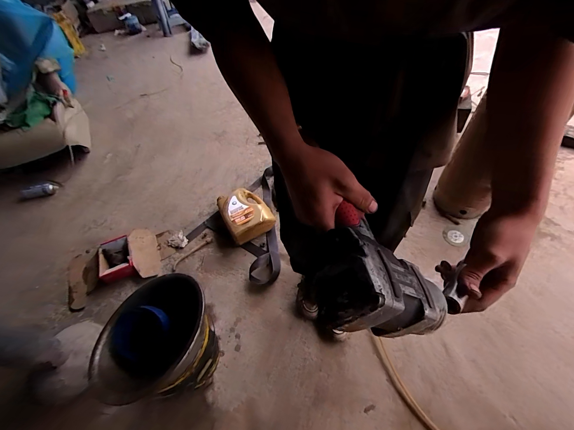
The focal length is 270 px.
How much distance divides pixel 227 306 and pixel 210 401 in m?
0.341

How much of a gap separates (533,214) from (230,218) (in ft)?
3.832

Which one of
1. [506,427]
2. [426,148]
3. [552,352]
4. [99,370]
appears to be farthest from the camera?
[552,352]

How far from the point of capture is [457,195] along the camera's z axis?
119.9 centimetres

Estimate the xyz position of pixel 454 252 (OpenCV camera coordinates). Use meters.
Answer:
(0.755, 0.171, 1.205)

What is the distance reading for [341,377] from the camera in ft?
3.104

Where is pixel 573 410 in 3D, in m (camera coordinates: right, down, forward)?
(0.886, 0.608, 0.828)

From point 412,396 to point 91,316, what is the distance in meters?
1.377

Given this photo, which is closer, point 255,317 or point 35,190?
point 255,317

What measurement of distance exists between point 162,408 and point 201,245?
0.682 m

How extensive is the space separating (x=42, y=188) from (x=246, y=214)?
67.48 inches

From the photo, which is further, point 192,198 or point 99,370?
point 192,198

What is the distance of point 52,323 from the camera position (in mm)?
1240

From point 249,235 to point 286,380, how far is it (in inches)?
24.84

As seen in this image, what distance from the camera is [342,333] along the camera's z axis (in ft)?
3.258

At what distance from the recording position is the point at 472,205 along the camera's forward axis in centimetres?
120.4

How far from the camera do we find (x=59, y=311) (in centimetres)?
131.2

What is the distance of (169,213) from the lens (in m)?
1.589

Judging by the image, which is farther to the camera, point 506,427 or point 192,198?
point 192,198

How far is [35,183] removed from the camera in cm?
198.0

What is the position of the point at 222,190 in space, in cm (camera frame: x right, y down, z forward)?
(-39.2, -14.7, 161.4)

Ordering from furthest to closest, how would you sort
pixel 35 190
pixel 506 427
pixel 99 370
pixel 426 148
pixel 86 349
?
pixel 35 190, pixel 86 349, pixel 506 427, pixel 99 370, pixel 426 148

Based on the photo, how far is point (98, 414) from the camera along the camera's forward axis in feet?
2.694
